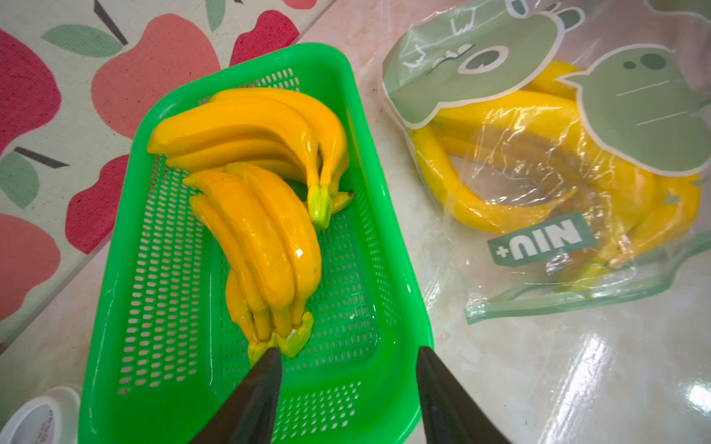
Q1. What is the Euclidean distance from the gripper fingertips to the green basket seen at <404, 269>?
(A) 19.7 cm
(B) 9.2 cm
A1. B

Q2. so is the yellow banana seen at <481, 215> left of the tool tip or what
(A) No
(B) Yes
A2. A

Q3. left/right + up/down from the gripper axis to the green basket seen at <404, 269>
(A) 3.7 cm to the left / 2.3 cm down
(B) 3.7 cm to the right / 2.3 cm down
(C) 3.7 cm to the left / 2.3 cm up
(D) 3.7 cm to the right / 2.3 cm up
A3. B

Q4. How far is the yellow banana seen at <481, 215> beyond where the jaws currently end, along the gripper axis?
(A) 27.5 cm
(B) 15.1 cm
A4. B

